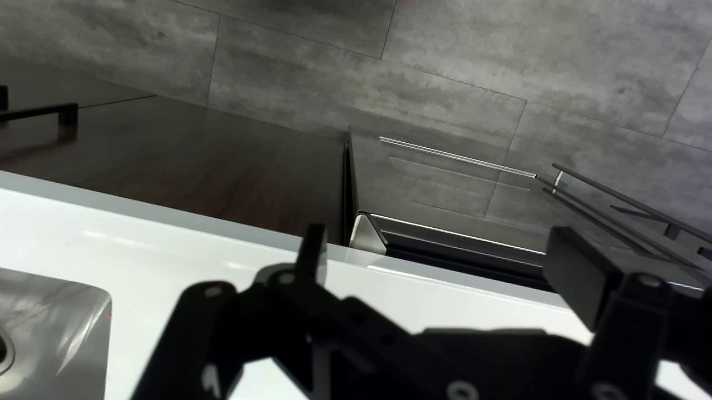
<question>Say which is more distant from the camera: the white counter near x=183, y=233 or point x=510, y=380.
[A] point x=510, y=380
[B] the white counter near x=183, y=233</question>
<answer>B</answer>
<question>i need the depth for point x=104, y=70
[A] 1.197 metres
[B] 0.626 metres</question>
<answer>A</answer>
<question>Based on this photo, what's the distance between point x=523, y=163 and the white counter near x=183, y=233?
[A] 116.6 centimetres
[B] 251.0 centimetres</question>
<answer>A</answer>
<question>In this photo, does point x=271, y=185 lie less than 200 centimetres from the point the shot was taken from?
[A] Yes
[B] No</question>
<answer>A</answer>
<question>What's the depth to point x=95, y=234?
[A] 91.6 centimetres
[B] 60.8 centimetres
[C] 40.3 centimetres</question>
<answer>C</answer>
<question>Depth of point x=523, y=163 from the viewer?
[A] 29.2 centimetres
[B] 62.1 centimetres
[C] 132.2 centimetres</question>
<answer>C</answer>
